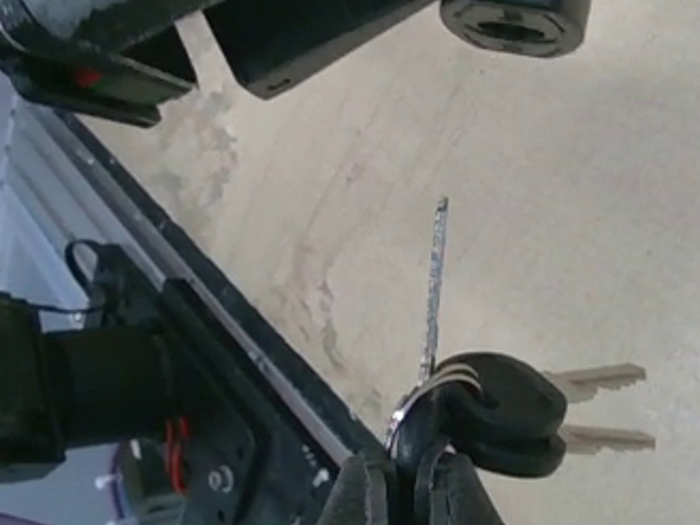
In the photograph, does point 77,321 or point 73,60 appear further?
point 77,321

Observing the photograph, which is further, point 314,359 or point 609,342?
point 314,359

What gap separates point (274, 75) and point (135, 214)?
0.393 metres

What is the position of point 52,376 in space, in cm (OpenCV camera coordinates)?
(-14.4, 5.6, 46.3)

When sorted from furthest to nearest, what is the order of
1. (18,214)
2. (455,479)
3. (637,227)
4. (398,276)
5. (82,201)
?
(18,214)
(82,201)
(398,276)
(637,227)
(455,479)

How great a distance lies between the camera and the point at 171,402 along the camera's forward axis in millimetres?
499

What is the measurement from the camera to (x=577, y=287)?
302 millimetres

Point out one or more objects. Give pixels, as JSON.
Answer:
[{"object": "key", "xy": [438, 284]}]

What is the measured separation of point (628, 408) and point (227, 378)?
237 millimetres

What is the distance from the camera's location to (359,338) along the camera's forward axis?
1.308 ft

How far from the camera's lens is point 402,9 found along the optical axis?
0.587ft

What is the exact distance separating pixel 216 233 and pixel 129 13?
14.61 inches

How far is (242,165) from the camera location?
1.540ft

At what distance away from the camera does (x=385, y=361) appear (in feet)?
1.262

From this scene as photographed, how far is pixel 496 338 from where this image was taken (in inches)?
13.15

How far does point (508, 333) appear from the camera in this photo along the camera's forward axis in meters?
0.328

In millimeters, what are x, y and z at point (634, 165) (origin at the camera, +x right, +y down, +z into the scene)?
(89, -30, 283)

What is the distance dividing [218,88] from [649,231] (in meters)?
0.271
